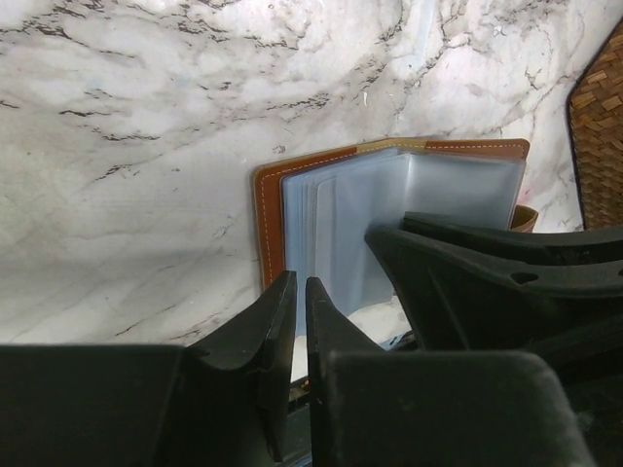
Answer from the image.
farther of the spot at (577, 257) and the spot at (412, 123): the spot at (412, 123)
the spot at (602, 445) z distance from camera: 13.5cm
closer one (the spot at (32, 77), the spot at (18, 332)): the spot at (32, 77)
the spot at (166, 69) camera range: 12.7cm
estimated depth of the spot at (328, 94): 16.9cm
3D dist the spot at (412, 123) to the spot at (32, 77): 16.8cm
